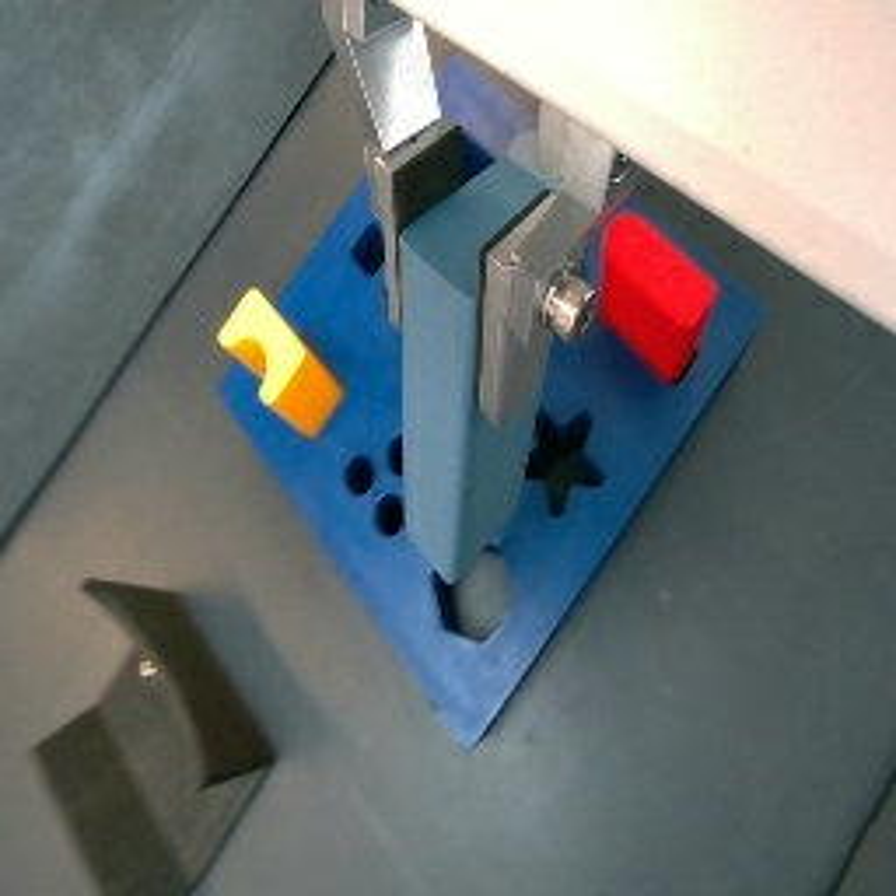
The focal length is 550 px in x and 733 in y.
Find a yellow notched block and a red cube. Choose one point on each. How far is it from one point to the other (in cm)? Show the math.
Yellow notched block: pixel (295, 383), depth ≈ 28.6 cm
Red cube: pixel (656, 295), depth ≈ 24.1 cm
Offset across the image ≈ 17.3 cm
Depth offset = 28.6 − 24.1 = 4.5 cm
Distance = √(offset across the image² + depth offset²) = √(17.3² + 4.5²) = 17.9 cm
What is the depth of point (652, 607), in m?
0.309
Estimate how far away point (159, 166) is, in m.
0.418
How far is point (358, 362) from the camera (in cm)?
32.9
